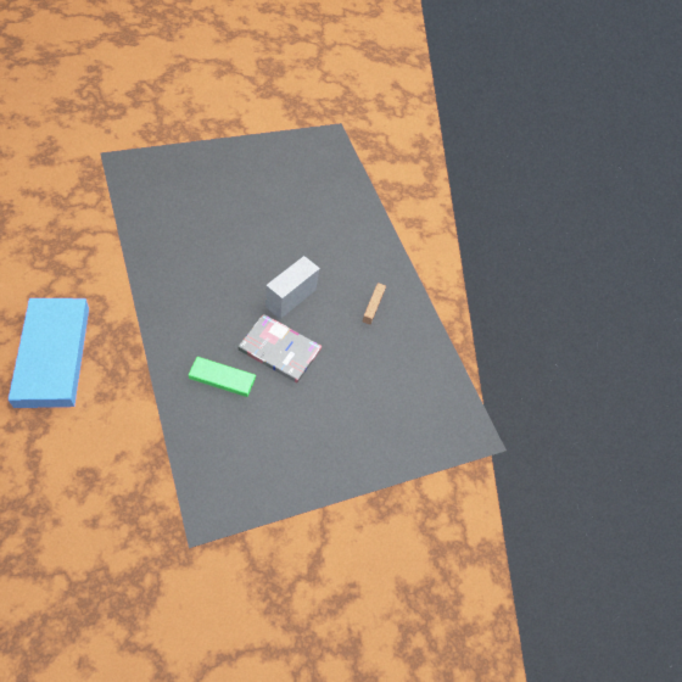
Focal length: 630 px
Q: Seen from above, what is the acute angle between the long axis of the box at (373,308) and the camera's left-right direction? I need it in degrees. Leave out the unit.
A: 70
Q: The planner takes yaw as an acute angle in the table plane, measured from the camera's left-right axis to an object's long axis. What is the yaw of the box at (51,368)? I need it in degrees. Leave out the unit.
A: 85
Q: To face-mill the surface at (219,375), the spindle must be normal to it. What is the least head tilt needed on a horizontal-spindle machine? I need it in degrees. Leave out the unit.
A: 90
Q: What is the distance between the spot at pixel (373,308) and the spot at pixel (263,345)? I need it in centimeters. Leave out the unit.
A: 13.7
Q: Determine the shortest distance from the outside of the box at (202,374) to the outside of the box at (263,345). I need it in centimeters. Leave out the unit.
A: 2.0
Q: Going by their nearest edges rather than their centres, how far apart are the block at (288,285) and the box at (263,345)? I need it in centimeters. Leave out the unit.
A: 1.0
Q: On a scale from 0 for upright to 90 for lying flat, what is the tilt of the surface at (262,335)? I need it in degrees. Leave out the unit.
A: 90
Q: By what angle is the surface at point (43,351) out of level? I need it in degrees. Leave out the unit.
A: 0
